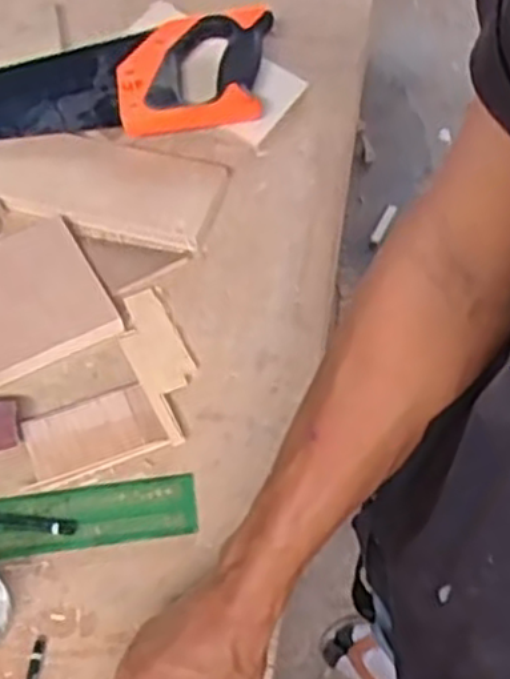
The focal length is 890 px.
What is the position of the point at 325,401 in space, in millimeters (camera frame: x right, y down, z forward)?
(38, 33, 469)

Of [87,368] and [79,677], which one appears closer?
[79,677]

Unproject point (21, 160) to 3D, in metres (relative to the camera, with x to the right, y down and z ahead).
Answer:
(-0.198, -0.151, 0.791)

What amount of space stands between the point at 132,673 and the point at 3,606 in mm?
126

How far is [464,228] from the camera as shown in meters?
0.405

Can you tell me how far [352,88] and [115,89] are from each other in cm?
21.7

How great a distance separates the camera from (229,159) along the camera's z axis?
0.806 metres

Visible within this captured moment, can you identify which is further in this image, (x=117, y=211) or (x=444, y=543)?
(x=117, y=211)

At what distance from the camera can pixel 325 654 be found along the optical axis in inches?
51.59

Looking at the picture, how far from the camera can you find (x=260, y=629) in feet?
1.664

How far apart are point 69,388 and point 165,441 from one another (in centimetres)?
9.5

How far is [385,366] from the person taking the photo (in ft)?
1.477

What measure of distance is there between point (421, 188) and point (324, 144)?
100.5cm

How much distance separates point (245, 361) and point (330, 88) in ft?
1.002

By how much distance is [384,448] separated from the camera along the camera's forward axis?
471mm

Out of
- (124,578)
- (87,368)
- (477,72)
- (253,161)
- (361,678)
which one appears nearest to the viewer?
(477,72)

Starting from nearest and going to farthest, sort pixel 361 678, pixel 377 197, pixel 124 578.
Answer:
pixel 124 578
pixel 361 678
pixel 377 197

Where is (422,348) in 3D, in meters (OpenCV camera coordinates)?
(0.084, 0.005, 0.444)

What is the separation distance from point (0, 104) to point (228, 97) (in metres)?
0.204

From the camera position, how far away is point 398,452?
47.7cm

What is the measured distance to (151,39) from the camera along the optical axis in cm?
82.1

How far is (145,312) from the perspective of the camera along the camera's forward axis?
724 mm

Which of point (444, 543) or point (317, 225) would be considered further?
point (317, 225)
